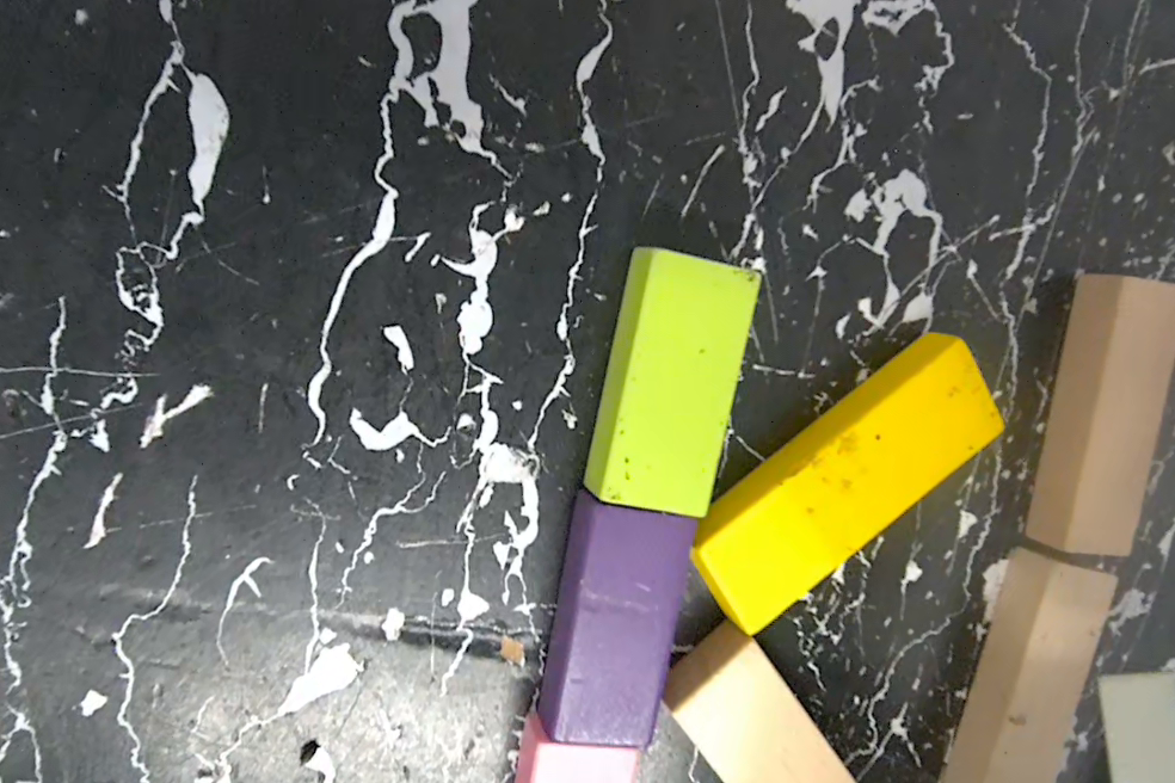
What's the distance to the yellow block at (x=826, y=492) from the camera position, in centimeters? Around 21.3 centimeters.
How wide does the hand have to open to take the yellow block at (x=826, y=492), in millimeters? Around 33 millimeters across.
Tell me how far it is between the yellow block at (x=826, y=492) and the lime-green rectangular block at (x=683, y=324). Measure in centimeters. I'd say 6.0 centimeters.
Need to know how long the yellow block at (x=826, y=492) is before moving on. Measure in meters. Probably 0.092 meters.
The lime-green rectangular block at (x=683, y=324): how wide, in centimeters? 3.2 centimeters
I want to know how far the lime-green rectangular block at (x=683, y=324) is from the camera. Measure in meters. Estimated at 0.198 meters.
